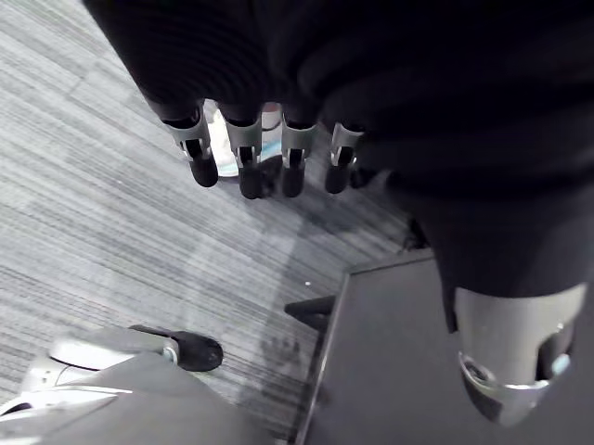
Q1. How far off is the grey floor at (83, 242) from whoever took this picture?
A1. 52.4 cm

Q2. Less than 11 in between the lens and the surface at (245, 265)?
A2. No

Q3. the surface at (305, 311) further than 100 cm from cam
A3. No

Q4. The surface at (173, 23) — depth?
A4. 6.1 cm

